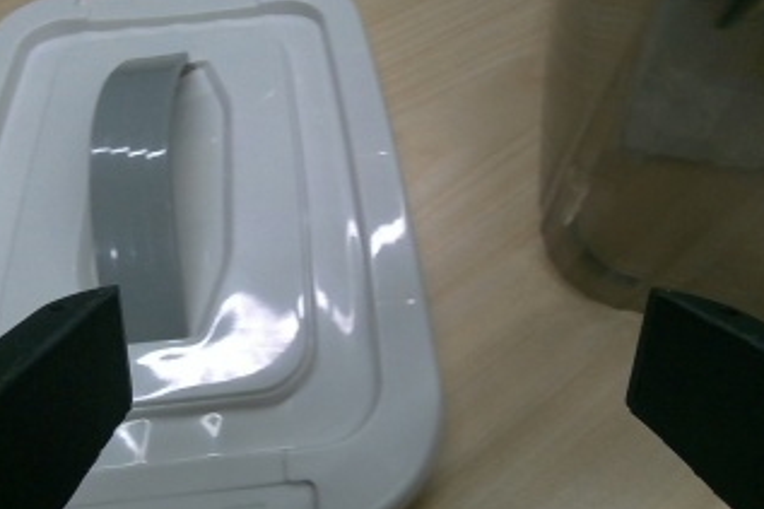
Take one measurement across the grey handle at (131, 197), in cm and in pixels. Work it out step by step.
Physical span ≈ 2.6 cm
Opposite edges: (89, 196), (173, 198)
Span in pixels = √((173 − 89)² + (198 − 196)²) = 84 px
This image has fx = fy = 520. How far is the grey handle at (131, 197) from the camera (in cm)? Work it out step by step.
Distance from the camera = focal length × physical span / span in pixels = 520 × 2.6 / 84 = 16.1 cm
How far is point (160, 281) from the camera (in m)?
0.16
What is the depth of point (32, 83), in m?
0.23
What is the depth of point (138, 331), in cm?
15.9
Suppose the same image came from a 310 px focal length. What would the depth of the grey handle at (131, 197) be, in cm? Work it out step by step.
Distance from the camera = focal length × physical span / span in pixels = 310 × 2.6 / 84 = 9.6 cm
